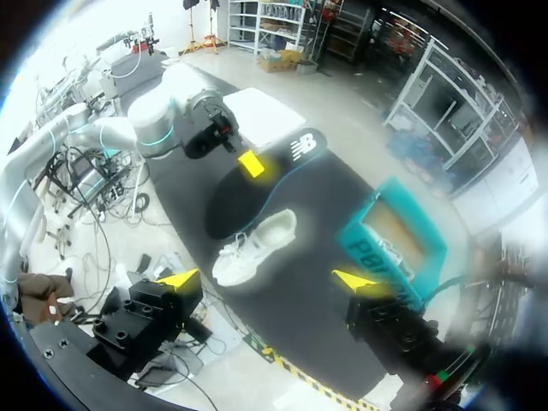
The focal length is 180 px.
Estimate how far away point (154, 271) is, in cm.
104.1
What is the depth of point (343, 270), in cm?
54.0
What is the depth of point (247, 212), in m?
0.28
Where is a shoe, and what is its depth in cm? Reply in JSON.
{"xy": [254, 249], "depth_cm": 41.4}
